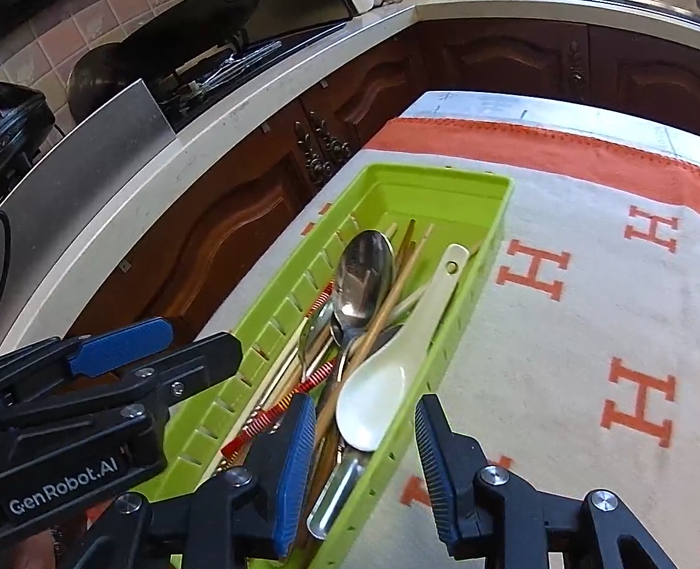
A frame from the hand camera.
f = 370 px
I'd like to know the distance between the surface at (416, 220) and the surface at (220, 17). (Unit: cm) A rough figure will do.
~51 cm
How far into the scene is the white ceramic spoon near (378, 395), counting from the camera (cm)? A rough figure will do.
Roughly 19 cm.
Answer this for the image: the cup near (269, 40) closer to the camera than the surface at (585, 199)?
I don't see any cup in this image.
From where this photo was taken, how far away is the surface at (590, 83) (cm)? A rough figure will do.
Estimated at 53 cm.
